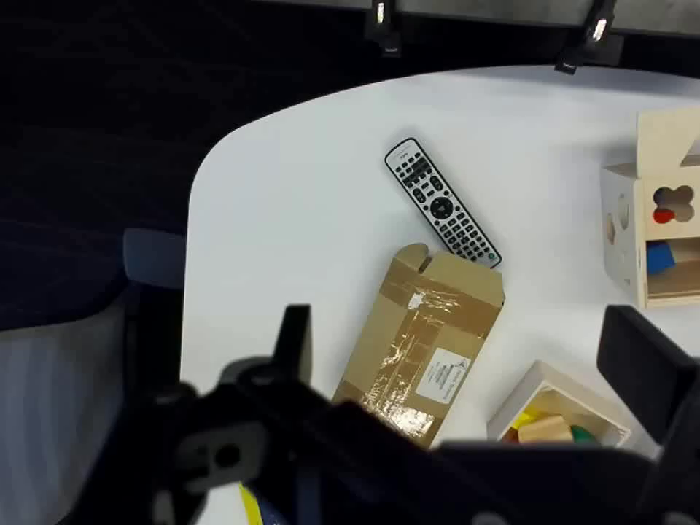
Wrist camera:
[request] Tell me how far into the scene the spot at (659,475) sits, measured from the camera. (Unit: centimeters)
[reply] 7.8 centimeters.
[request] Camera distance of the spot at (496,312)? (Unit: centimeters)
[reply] 68.9 centimeters.
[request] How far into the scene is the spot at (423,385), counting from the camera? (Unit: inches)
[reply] 28.1 inches.
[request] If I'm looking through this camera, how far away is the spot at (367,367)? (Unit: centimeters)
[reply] 71.4 centimeters.
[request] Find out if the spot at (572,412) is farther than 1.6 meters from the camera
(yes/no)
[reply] No.
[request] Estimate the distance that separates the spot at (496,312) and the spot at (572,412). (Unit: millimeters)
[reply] 186 millimeters.
